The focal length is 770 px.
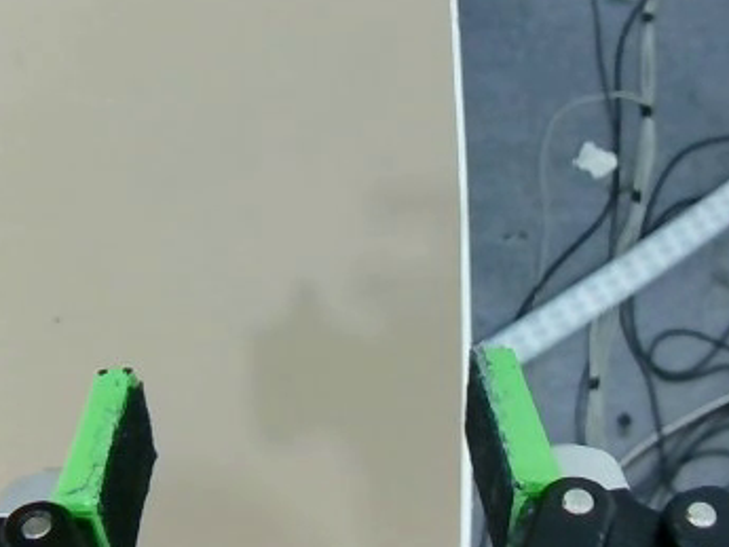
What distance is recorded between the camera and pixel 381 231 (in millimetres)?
341

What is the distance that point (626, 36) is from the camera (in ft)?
3.976

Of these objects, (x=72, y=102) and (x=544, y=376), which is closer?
(x=72, y=102)

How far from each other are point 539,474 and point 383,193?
0.775 ft

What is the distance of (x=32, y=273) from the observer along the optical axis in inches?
13.17

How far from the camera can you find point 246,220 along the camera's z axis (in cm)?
33.8

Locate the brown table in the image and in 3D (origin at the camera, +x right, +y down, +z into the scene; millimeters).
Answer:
[45,121], at (-148, -70, 330)

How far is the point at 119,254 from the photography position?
13.23 inches

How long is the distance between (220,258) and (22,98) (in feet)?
0.403

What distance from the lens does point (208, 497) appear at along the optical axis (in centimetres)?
34.6

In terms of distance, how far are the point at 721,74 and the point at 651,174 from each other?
9.09 inches

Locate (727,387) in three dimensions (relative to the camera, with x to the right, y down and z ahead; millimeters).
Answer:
(648, 209, 1253)

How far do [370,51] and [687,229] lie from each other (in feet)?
3.445

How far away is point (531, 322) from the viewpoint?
1.232 metres

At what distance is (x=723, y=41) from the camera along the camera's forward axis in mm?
1219

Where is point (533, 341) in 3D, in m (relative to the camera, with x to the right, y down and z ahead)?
(0.277, 0.112, 1.234)

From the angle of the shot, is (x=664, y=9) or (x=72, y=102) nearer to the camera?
(x=72, y=102)
